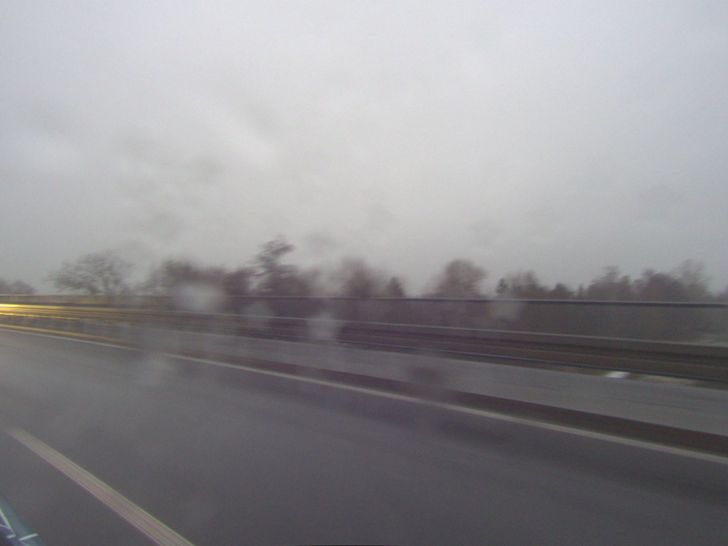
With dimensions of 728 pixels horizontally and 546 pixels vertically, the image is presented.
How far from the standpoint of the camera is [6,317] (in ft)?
60.7

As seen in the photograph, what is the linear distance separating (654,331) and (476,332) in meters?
1.92

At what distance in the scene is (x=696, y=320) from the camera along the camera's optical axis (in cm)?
544

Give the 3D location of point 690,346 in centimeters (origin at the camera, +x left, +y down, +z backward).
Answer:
(-313, 69, -445)

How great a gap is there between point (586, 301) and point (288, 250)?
105 ft

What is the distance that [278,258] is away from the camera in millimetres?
38446

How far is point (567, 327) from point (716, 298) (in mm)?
1666

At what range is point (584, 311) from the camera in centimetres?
630

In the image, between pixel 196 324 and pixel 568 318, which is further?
pixel 196 324

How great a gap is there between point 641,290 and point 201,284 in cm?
6093

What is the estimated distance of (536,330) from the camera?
536 centimetres

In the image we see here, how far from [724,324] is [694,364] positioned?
1.37 m

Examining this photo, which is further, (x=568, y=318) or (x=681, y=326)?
(x=568, y=318)

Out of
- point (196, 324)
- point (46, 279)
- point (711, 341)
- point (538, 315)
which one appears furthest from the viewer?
point (46, 279)

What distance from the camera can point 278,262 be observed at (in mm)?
37928

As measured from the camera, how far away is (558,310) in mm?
6454

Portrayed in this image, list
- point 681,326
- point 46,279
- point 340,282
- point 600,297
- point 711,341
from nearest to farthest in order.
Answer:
point 711,341, point 681,326, point 600,297, point 340,282, point 46,279

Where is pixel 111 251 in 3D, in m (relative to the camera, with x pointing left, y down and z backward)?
(32.20, -2.71, -57.00)

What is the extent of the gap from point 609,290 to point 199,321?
7849mm

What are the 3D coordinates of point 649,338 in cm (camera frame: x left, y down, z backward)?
(-287, 64, -465)

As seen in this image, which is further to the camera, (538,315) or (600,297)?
(538,315)

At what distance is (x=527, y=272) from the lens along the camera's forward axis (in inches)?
262

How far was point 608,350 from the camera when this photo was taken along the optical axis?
16.1ft
